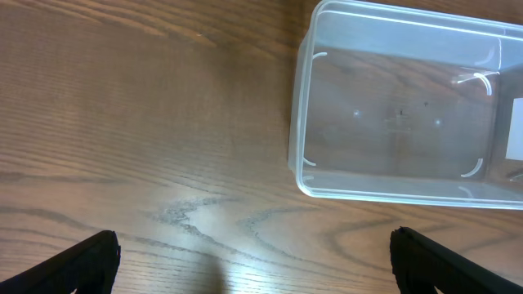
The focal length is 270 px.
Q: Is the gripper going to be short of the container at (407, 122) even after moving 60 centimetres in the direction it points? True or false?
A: False
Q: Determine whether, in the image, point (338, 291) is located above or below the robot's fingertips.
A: Below
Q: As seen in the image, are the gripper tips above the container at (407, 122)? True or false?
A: False
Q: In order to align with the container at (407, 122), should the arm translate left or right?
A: right
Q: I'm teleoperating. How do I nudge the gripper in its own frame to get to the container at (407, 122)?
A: Right: 19.6 centimetres / down: 5.6 centimetres / forward: 26.7 centimetres
